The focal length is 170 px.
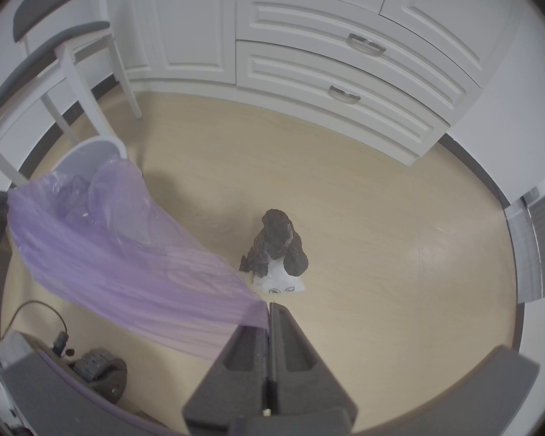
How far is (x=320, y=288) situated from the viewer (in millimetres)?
367

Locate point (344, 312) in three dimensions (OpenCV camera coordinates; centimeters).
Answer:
(17.2, 22.2, 34.9)

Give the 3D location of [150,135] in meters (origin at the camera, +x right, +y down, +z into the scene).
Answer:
(-0.453, -0.309, 0.499)

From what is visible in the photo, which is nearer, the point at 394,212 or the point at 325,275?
the point at 325,275

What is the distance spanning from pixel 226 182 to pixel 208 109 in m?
0.401

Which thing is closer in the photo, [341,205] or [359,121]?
[341,205]

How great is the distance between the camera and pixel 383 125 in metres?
0.503

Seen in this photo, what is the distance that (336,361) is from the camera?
30.0 cm

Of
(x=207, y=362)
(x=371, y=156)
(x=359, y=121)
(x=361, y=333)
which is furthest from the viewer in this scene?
(x=371, y=156)

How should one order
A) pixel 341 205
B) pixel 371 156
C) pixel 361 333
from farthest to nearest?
1. pixel 371 156
2. pixel 341 205
3. pixel 361 333

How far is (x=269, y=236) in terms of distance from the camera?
10.44 inches

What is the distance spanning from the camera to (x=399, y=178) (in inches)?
22.36

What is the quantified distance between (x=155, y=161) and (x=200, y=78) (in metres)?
0.422

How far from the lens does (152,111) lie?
563mm

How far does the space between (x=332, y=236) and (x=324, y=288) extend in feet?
0.434

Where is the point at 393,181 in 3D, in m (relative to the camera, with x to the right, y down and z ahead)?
(0.464, -0.138, 0.555)

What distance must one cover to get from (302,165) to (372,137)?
1.113 feet

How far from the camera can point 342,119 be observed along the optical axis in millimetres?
559

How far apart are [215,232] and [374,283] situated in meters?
0.428

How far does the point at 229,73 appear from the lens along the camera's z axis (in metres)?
0.509

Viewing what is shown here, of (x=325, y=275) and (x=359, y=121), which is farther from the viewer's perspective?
(x=359, y=121)

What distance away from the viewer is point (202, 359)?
0.269 meters

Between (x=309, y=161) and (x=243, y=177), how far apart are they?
21.9 cm
